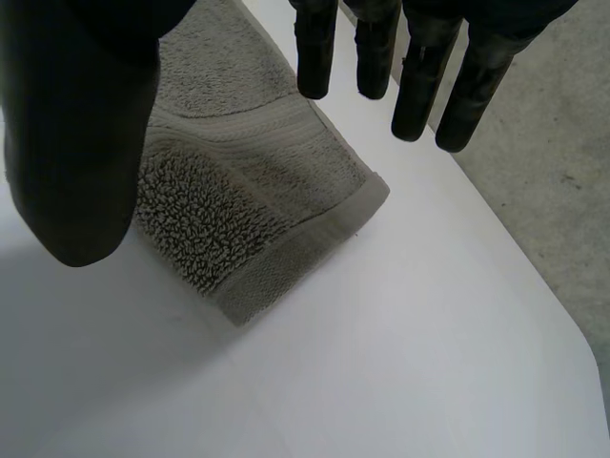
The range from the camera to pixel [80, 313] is 0.129 meters.
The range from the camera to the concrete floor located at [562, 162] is 0.522 meters.
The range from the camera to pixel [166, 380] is 0.136 meters.
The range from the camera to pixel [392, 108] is 0.505 meters.
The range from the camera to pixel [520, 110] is 0.532 meters.
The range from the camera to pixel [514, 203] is 0.570 meters.
